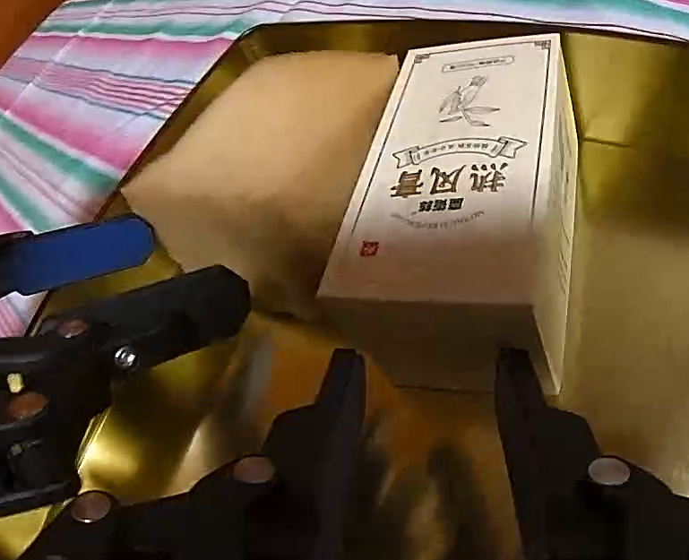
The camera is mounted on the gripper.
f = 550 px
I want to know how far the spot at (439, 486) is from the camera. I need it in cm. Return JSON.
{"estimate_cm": 14.9}
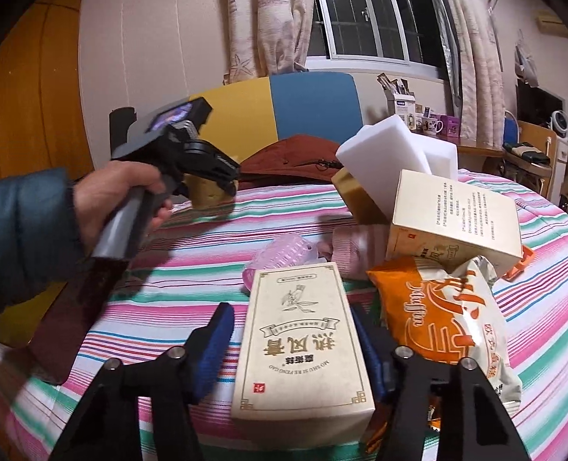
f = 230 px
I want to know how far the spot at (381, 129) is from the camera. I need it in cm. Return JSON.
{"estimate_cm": 14.2}
